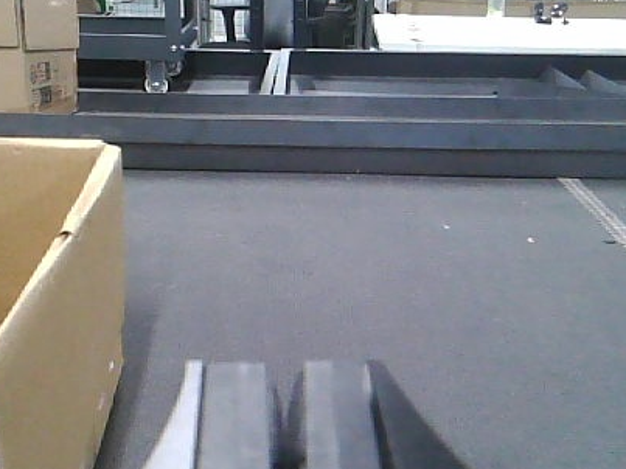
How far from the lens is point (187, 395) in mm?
100

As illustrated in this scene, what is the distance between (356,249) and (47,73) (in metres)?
0.566

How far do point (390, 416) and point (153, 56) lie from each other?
1619 mm

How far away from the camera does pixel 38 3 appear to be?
3.431 feet

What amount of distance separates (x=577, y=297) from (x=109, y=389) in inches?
17.63

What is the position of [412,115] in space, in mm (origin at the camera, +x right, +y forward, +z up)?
(158, 1231, 190)

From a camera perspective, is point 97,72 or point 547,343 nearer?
point 547,343

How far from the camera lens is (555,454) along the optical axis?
21.83 inches

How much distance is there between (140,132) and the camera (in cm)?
101.1

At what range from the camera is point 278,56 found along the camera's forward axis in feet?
6.048

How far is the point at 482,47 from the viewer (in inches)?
82.93

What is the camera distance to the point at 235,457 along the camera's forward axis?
87mm

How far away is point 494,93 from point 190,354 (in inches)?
55.46

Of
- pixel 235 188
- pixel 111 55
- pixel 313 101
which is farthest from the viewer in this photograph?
pixel 111 55

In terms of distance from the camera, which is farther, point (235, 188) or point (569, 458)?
point (235, 188)

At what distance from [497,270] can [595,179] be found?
1.020 feet

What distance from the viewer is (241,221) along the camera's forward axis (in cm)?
88.7

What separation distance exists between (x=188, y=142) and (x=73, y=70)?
1.006 feet

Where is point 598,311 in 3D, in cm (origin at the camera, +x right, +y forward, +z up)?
(26.4, 73.2, -7.1)

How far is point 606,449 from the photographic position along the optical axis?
0.561 m

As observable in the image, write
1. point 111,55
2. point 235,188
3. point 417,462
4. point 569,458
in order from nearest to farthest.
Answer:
point 417,462 → point 569,458 → point 235,188 → point 111,55

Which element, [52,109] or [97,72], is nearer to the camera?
[52,109]

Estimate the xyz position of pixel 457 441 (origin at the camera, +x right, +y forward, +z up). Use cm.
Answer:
(10.2, 56.0, -14.7)
